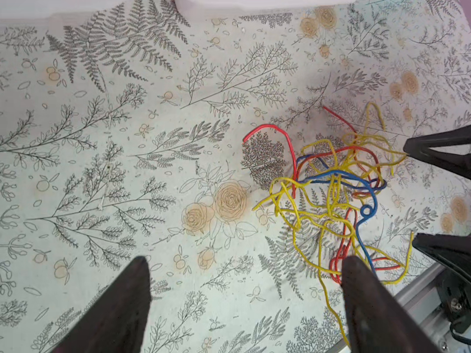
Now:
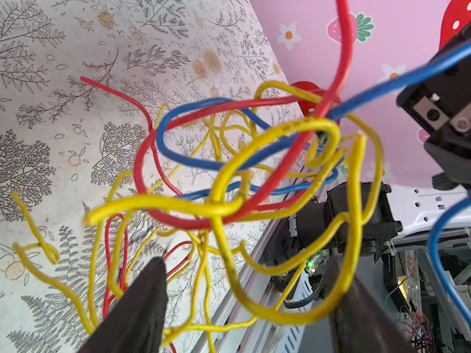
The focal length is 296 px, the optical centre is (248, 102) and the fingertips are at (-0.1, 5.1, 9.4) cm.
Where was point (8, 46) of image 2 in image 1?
[267, 77]
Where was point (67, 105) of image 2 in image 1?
[295, 118]
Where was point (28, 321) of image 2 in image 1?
[267, 251]
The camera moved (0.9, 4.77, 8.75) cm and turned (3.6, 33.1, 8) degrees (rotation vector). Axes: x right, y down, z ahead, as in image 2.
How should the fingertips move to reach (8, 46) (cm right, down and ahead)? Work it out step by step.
In image 1: (267, 77)
Lens distortion: small
With the camera's turn undone = (267, 77) rotated by (-3.6, -33.1, -8) degrees = (79, 105)
Disparity in x = 79 − 8 = 71 px
Pixels from centre = 79 − 248 = -169 px
Depth = (focal length × move right − pixels from centre × move ahead) / disparity = (296 × 0.9 − (-169) × 8.75) / 71 = (266.4 − (-1478.75)) / 71 = 1745.15 / 71 = 24.6 cm
Right of the camera ≈ -19.9 cm
Down from the camera ≈ -4.4 cm
From the fingertips = (right, down, depth) − fingertips = (-19.9, -4.4, 24.6) − (-0.1, 5.1, 9.4) = (-19.8, -9.5, 15.2) cm
If I closed now, would that point be between the fingertips? no
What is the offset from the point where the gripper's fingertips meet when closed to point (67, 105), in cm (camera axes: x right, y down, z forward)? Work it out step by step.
In image 1: (295, 118)
Lens distortion: small
With the camera's turn undone = (295, 118) rotated by (-3.6, -33.1, -8) degrees = (120, 145)
Disparity in x = 120 − 67 = 53 px
Pixels from centre = 120 − 248 = -128 px
Depth = (focal length × move right − pixels from centre × move ahead) / disparity = (296 × 0.9 − (-128) × 8.75) / 53 = (266.4 − (-1120)) / 53 = 1386.4 / 53 = 26.2 cm
Right of the camera = (x − centre x) × depth / focal length = (67 − 248) × 26.2 / 296 = -16.0 cm
Down from the camera = (y − centre y) × depth / focal length = (105 − 102) × 26.2 / 296 = 0.3 cm
From the fingertips = (right, down, depth) − fingertips = (-16.0, 0.3, 26.2) − (-0.1, 5.1, 9.4) = (-15.9, -4.8, 16.8) cm
If I closed now, would that point be between the fingertips? no
